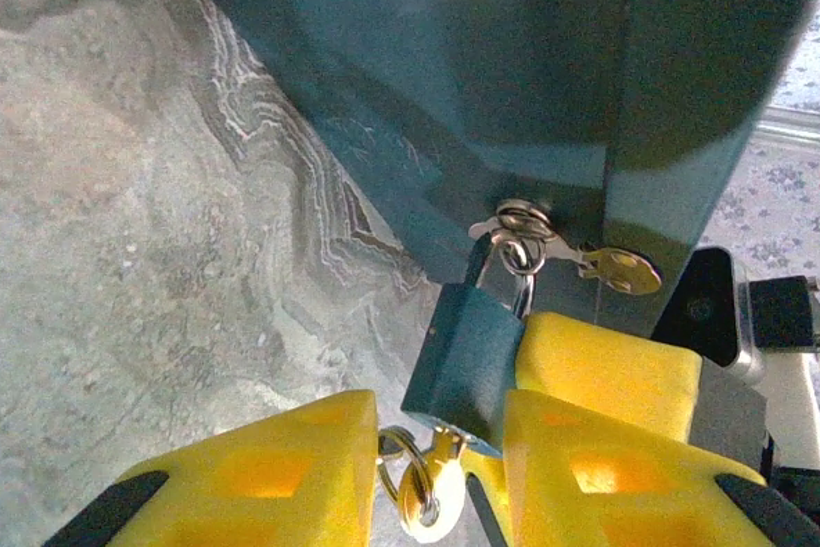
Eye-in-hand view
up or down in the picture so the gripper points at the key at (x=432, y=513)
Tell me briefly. Move the hand down.
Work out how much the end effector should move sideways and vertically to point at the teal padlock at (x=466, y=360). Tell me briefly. Move 0.5 centimetres right and 0.3 centimetres up.
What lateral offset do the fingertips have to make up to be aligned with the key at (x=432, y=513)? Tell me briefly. Maybe 0.1 centimetres left.
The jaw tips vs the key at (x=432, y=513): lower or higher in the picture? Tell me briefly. In the picture, the jaw tips appear higher than the key at (x=432, y=513).
